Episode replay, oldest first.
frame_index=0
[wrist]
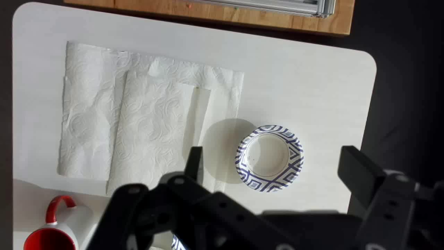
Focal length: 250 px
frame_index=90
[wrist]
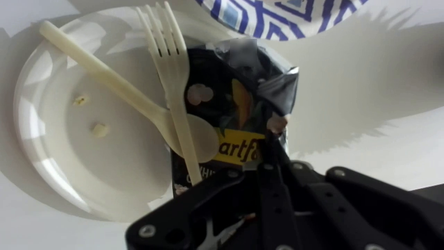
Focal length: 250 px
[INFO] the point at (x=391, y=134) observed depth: 278 millimetres
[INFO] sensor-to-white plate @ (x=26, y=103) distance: 196 millimetres
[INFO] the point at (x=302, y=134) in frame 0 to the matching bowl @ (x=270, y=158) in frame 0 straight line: 92 millimetres
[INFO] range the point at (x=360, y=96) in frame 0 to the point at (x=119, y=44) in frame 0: 535 millimetres
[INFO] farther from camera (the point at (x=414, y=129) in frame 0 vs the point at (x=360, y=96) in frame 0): The point at (x=414, y=129) in frame 0
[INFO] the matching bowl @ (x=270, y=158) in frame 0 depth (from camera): 581 millimetres
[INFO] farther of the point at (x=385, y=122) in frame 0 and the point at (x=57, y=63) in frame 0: The point at (x=385, y=122) in frame 0
